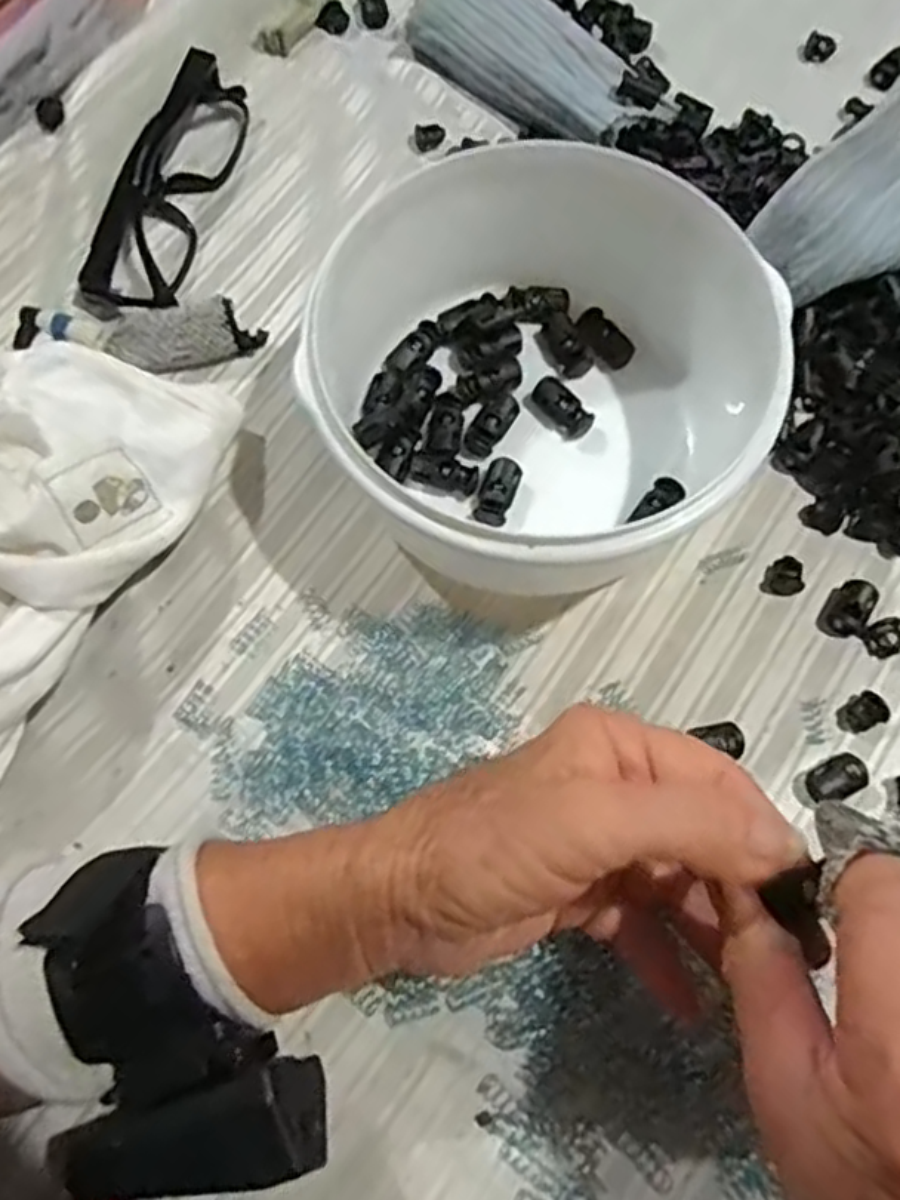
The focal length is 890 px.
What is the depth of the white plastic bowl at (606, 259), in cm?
33.2
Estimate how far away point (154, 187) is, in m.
0.384
